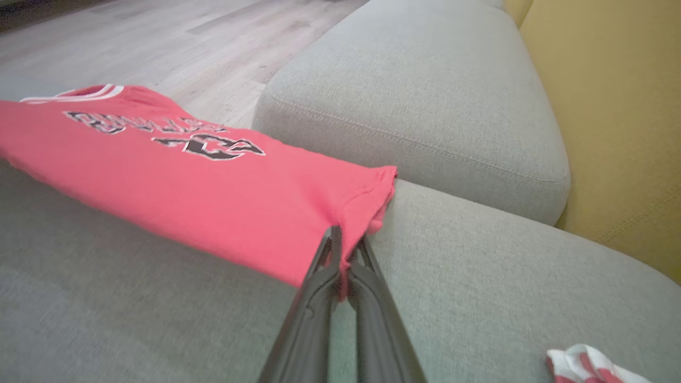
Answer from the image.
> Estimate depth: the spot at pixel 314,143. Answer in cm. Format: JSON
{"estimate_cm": 43.0}
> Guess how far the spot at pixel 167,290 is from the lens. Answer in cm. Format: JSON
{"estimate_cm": 16.9}
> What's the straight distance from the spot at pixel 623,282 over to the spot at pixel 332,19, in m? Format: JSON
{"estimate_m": 2.026}
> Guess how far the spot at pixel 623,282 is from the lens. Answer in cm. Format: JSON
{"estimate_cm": 24.6}
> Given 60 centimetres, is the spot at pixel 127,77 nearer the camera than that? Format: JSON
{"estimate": false}
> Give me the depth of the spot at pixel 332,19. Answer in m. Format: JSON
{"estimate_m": 1.717}
